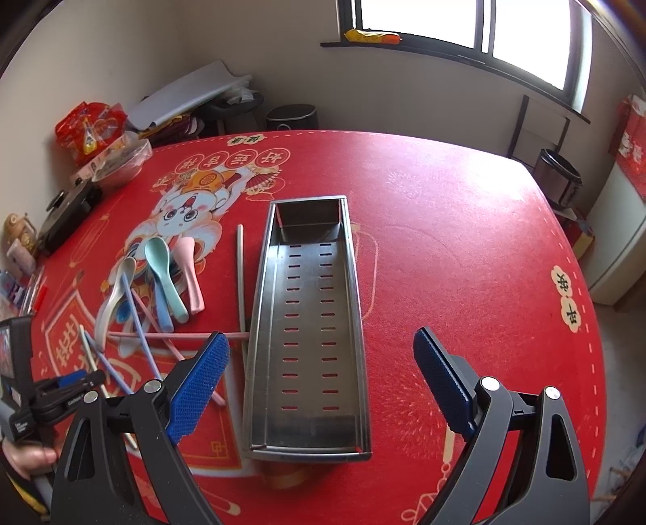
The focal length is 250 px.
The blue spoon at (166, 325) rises 2.1 cm from the table.
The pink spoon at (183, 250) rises 1.8 cm from the table.
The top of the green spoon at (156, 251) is 2.7 cm above the table.
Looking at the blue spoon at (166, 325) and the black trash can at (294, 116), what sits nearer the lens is the blue spoon.
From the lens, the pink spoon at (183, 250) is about 30.3 cm away.
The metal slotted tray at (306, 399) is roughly 9.4 cm across.
